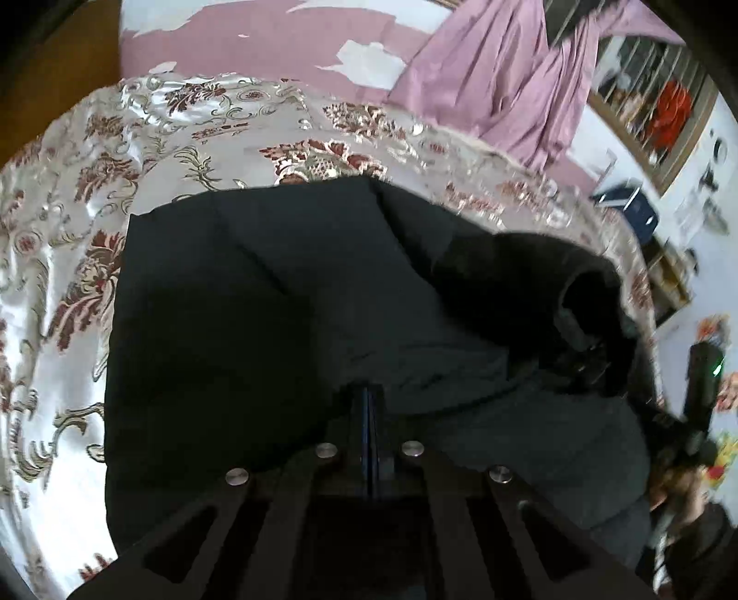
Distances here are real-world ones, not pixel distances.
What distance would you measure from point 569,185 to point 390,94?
84.1 cm

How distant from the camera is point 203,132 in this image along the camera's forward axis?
0.375 meters

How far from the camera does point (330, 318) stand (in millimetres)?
149

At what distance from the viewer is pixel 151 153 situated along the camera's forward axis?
0.311 meters

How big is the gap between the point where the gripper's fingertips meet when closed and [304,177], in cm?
22.0

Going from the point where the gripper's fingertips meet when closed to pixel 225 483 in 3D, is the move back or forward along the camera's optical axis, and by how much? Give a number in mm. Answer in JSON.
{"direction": "back", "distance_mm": 69}

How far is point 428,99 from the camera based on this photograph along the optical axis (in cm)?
68.6

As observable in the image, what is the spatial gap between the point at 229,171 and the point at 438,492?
0.276 metres

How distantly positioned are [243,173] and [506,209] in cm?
40.0

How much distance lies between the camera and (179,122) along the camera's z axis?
39.7 centimetres

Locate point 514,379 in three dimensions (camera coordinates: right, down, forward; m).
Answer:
(0.092, 0.036, 0.156)

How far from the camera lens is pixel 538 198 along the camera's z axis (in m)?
0.612

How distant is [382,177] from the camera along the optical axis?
29.9 cm

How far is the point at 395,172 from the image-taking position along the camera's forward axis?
32.4cm

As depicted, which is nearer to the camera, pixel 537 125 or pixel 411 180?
pixel 411 180

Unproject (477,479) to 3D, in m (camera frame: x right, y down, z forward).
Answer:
(0.032, 0.044, 0.067)

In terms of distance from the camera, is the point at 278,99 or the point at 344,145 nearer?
the point at 344,145

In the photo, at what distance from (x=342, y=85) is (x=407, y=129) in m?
0.376

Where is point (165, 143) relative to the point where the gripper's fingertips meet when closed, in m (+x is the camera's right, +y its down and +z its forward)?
(-0.352, -0.351, 0.206)

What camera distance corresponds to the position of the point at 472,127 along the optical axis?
744 millimetres

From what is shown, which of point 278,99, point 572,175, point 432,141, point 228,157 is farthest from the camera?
point 572,175

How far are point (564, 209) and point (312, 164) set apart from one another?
0.927 metres

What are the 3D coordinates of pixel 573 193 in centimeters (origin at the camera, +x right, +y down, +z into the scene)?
(85.7, -52.5, 84.4)

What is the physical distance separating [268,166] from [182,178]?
84mm

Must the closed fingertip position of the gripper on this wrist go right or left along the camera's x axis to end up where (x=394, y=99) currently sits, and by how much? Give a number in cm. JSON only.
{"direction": "right", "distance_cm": 9.7}

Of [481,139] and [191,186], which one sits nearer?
[191,186]

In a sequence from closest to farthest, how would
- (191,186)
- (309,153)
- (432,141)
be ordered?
(191,186) < (309,153) < (432,141)
